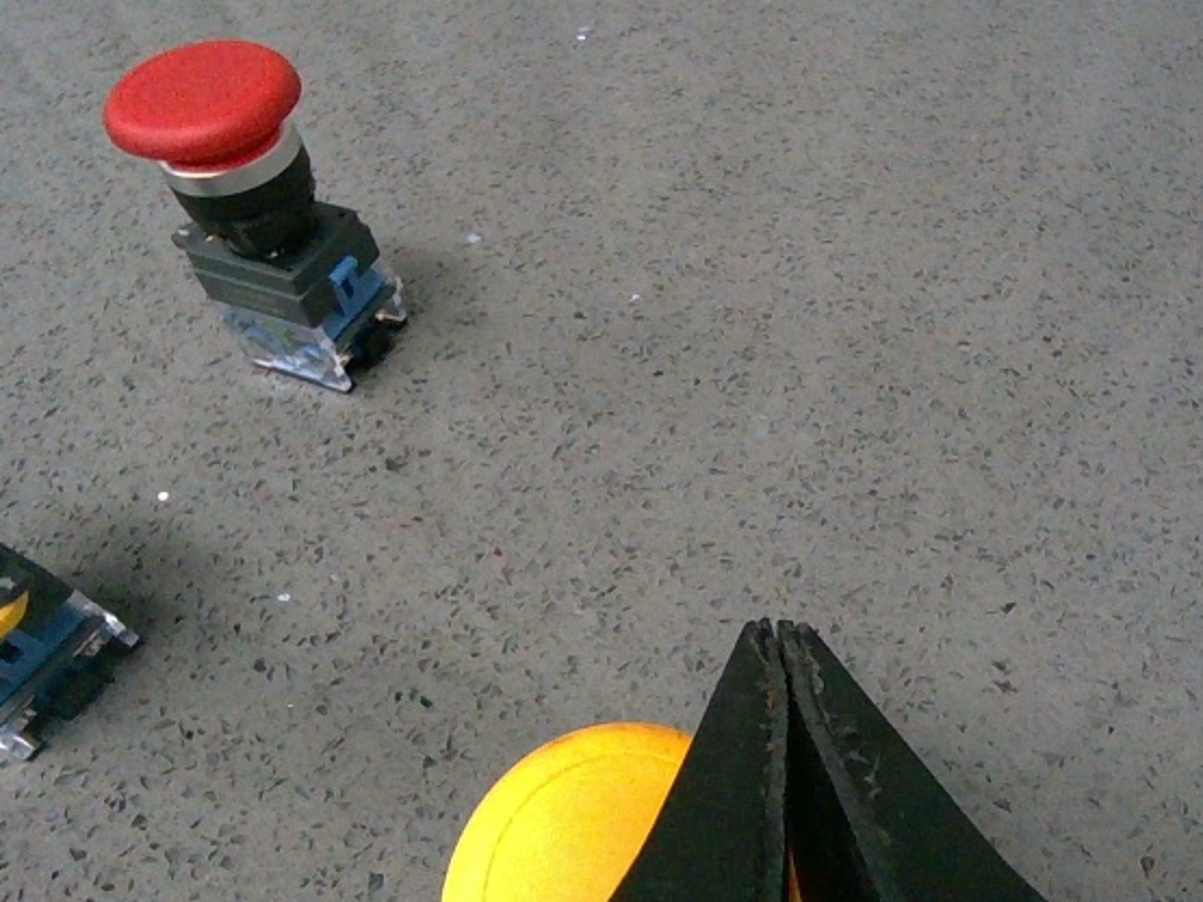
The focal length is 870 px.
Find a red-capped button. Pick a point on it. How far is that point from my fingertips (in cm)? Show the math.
Where the fingertips would meet: at (742, 650), depth ~ 10.0 cm
Red-capped button: at (204, 105), depth ~ 17.1 cm
Ahead = object depth - fingertip depth = 17.1 - 10.0 = 7.1 cm
Right of the fingertips ~ -10.2 cm
Down from the fingertips ~ -9.3 cm
Distance = sqrt(ahead**2 + right**2 + down**2) = sqrt(7.1**2 + (-10.2)**2 + (-9.3)**2) = 15.5 cm
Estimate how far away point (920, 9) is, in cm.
32.3
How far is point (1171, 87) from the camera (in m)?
0.292
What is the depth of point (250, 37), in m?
0.326
